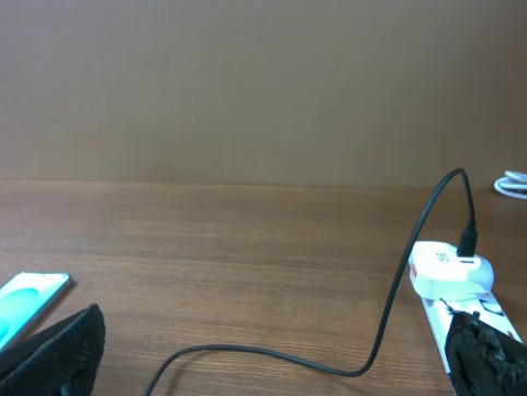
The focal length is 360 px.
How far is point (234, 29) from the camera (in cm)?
54.7
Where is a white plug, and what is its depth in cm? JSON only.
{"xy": [453, 278], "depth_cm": 32.4}
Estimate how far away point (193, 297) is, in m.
0.384
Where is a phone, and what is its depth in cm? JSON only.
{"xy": [2, 318], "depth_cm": 34.6}
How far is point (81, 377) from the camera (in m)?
0.084
